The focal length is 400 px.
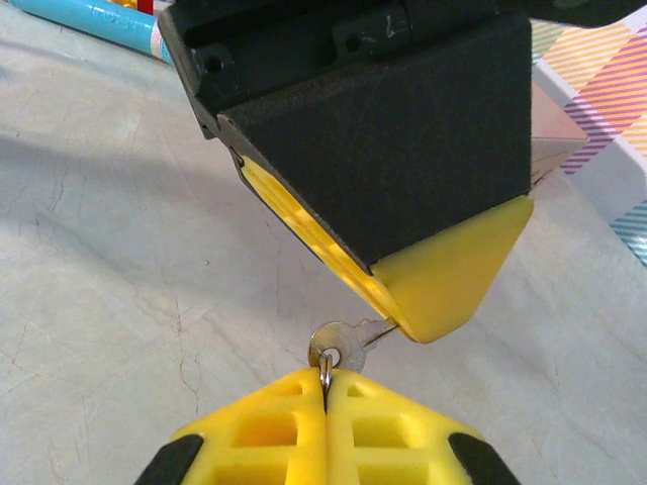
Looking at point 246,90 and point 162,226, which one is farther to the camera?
point 162,226

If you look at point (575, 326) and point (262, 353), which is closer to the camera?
point (262, 353)

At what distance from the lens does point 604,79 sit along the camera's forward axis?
535 millimetres

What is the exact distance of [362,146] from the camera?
68 mm

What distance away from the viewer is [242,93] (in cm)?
7.2

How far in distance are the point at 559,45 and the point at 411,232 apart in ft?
2.239

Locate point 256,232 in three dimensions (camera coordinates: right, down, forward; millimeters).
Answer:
(-50, -9, 317)

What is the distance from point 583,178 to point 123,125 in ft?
1.939

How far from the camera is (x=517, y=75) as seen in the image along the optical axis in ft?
0.234

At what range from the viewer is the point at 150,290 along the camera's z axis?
0.259m

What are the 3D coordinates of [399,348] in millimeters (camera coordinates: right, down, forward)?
(61, 78, 298)

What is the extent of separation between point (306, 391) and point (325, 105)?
55mm

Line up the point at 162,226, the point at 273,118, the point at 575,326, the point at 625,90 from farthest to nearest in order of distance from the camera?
1. the point at 625,90
2. the point at 575,326
3. the point at 162,226
4. the point at 273,118

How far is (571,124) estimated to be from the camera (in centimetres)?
45.1

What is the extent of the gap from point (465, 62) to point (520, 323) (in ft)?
1.125

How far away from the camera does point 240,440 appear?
0.069 meters

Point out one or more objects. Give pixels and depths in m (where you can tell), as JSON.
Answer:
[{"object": "blue pen-like stick", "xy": [91, 22], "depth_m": 0.374}, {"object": "key", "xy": [340, 348]}]

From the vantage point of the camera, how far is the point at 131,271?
0.262 m
